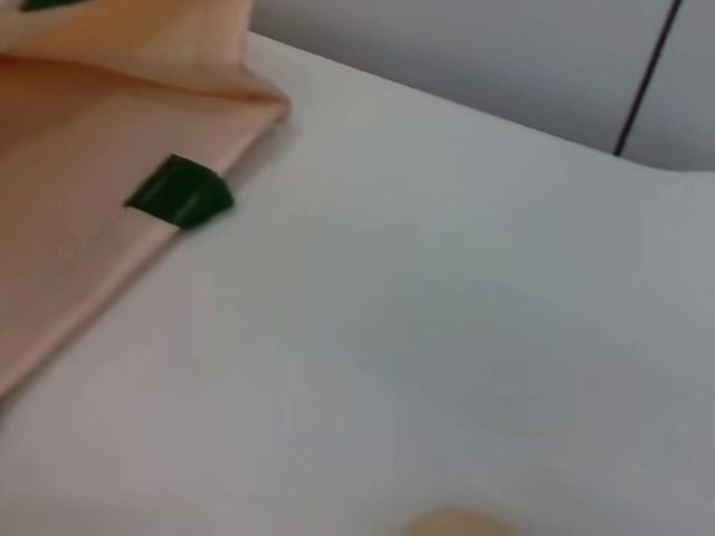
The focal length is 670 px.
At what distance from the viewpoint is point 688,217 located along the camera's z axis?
354 mm

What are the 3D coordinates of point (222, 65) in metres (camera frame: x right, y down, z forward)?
(-0.078, -0.112, 0.373)

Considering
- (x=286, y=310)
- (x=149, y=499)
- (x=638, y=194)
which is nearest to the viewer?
(x=149, y=499)

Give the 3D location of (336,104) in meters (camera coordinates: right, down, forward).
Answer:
(-0.017, -0.101, 0.413)

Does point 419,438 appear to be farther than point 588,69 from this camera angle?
No

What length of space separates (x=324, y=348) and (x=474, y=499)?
0.087 m

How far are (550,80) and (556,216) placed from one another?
0.352 feet

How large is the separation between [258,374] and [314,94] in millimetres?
206

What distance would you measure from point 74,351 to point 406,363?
0.458 ft

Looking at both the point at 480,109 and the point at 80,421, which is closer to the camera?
the point at 80,421

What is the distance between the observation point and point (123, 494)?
246mm

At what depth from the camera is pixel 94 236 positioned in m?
0.326

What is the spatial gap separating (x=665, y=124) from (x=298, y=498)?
0.978ft

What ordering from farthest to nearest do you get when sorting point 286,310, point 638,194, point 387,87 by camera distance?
point 387,87 → point 638,194 → point 286,310

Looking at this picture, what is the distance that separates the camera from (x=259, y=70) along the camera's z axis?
1.432 ft

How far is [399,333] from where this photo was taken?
29.7 cm

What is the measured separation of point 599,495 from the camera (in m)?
0.251

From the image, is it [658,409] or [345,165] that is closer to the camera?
[658,409]

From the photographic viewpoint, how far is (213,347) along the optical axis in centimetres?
29.0

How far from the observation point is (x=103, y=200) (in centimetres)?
34.3

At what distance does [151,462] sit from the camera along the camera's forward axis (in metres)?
0.254

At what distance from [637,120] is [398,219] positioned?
0.539ft

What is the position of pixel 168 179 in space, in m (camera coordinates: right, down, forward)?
(-0.099, -0.045, 0.340)
